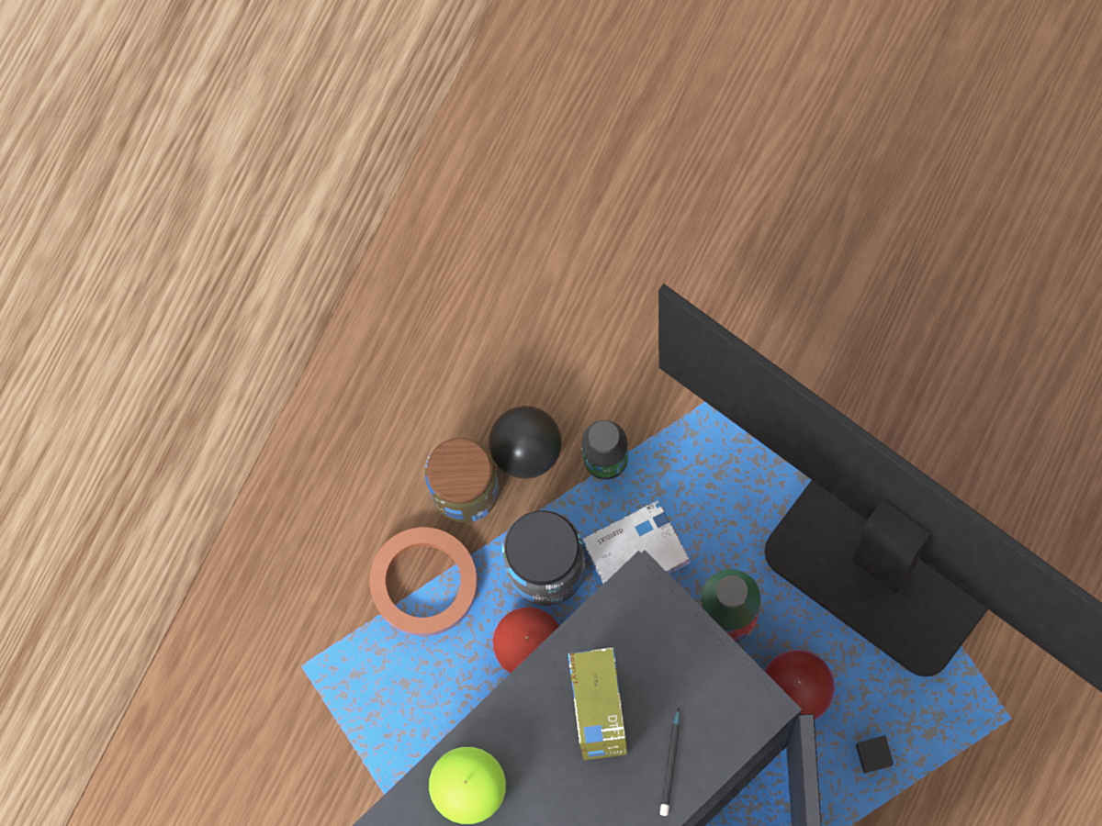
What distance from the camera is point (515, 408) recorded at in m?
3.712

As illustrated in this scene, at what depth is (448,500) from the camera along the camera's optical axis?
11.915 ft

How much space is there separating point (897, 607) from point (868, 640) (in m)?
0.045

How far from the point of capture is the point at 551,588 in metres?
3.605

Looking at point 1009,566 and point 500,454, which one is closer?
point 1009,566

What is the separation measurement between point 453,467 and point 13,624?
97.5cm

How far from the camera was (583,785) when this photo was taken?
10.994ft

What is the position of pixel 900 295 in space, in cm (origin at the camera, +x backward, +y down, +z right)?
(-377.7, -12.1, 35.7)

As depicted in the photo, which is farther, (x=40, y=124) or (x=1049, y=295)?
(x=40, y=124)

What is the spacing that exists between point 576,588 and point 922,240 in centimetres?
50.8

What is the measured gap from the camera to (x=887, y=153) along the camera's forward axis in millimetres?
3804

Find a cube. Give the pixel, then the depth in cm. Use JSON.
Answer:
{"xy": [874, 754], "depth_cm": 366.2}

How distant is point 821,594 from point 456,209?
0.547 meters

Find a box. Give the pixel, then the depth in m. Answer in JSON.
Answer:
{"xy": [597, 703], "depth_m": 3.201}

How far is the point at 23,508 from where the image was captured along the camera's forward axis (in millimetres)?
4441

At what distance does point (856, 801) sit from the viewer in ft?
12.085

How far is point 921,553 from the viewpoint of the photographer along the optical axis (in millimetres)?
3582

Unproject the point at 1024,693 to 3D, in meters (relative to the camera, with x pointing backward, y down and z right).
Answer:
(-3.699, 0.281, 0.474)
